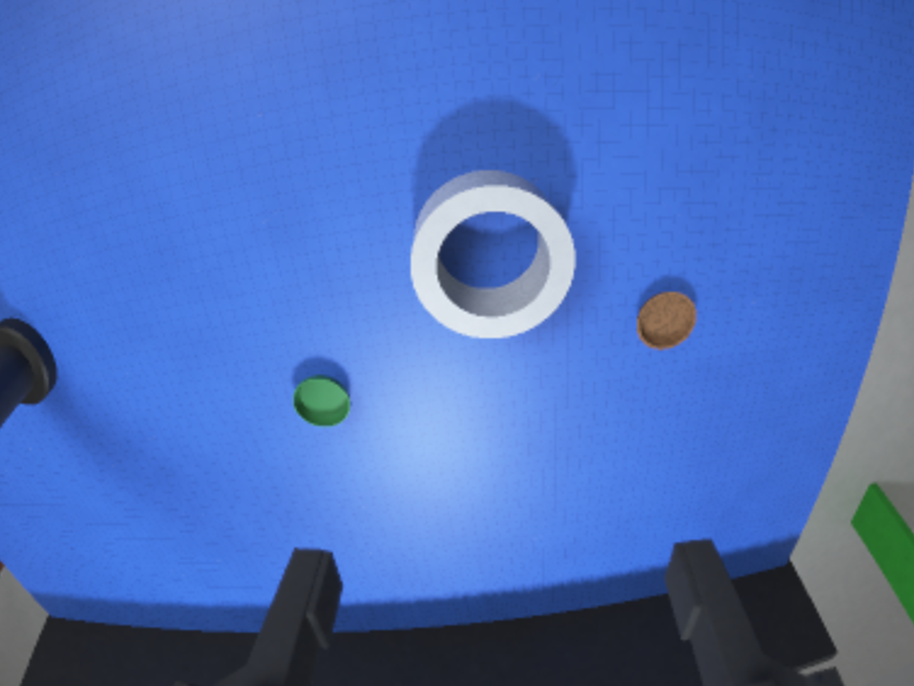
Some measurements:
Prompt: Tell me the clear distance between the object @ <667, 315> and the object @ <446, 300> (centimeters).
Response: 8 cm

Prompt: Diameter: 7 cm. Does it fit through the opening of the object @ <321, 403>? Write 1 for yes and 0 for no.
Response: 0

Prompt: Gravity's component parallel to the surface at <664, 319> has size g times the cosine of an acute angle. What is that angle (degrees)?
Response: 89 deg

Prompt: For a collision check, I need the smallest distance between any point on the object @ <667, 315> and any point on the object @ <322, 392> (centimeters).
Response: 24 cm

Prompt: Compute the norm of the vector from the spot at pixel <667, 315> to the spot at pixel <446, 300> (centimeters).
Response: 19 cm

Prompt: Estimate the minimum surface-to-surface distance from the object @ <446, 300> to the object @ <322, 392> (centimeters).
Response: 11 cm

